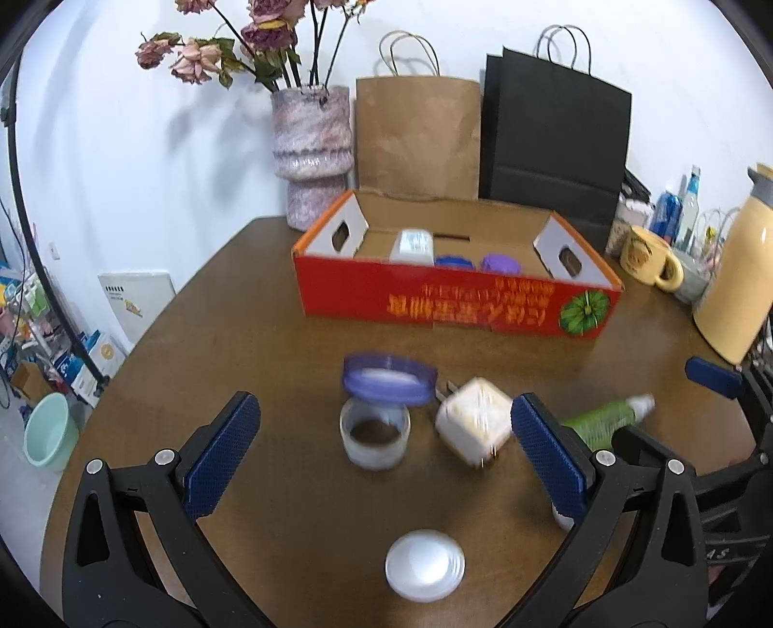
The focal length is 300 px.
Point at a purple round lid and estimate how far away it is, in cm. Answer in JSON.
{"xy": [377, 378], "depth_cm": 18.9}
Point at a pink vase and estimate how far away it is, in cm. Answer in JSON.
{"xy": [312, 129], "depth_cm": 35.8}
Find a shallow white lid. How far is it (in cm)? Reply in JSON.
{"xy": [414, 559], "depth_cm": 11.1}
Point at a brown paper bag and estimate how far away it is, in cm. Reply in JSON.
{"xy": [417, 125], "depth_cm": 40.0}
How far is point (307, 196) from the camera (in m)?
0.433
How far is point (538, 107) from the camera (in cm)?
32.3
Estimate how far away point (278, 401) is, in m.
0.210
